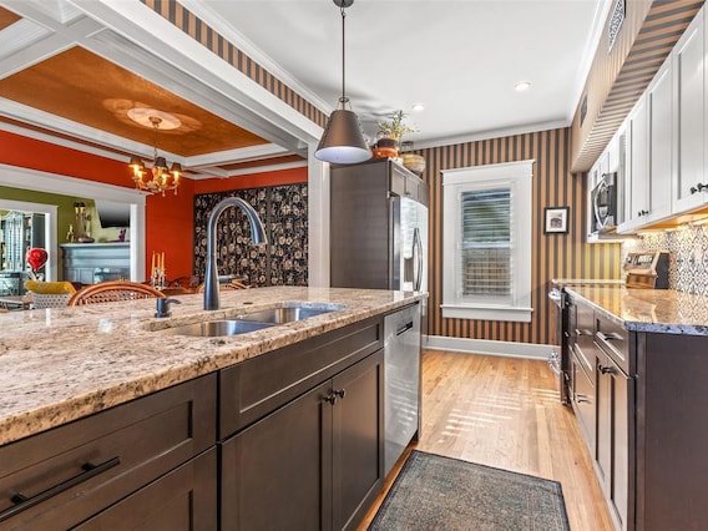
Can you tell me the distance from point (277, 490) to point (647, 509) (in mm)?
1242

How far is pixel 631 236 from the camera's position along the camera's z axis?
3.32m

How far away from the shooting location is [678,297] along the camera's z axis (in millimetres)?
2073

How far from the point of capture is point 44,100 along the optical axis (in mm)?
3738

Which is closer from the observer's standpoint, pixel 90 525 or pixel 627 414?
pixel 90 525

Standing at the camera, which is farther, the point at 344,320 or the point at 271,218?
the point at 271,218

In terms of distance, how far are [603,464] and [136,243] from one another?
19.2ft

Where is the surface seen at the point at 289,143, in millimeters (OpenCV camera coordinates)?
(-705, -1344, 4197)

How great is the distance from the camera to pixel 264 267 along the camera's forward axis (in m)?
6.06

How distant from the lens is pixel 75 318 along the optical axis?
130cm

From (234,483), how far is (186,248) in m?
6.13

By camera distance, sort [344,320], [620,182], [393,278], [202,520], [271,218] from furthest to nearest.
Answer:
[271,218]
[393,278]
[620,182]
[344,320]
[202,520]

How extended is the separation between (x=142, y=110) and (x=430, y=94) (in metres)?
2.94

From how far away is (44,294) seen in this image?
10.7 feet

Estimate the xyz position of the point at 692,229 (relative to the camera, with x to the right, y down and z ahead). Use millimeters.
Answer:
(2116, -222, 2300)

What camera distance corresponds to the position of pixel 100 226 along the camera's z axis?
673cm

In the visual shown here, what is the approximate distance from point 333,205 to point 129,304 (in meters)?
2.66

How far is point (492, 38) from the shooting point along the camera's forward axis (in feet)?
9.00

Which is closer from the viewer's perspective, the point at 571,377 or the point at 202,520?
the point at 202,520

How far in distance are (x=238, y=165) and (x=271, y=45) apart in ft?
11.0

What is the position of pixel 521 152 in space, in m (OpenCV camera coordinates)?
(2.03, -1.36, 4.51)

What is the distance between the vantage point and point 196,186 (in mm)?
6617

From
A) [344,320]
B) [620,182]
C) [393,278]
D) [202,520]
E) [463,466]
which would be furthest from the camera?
[393,278]
